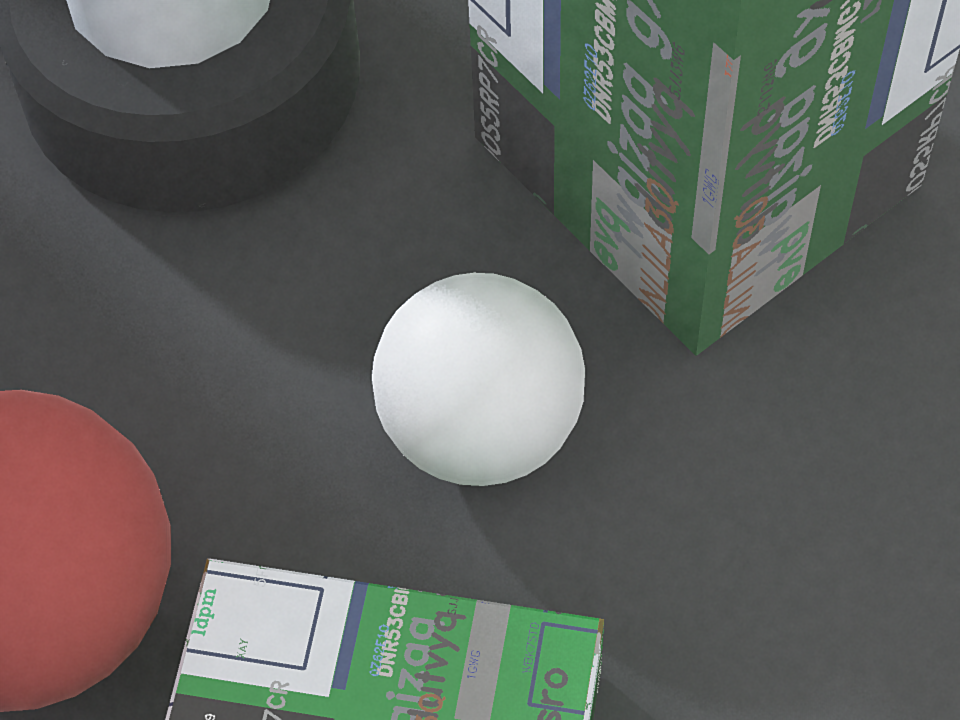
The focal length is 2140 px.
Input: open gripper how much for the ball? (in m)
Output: 0.042 meters
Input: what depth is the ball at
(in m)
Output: 0.409 meters
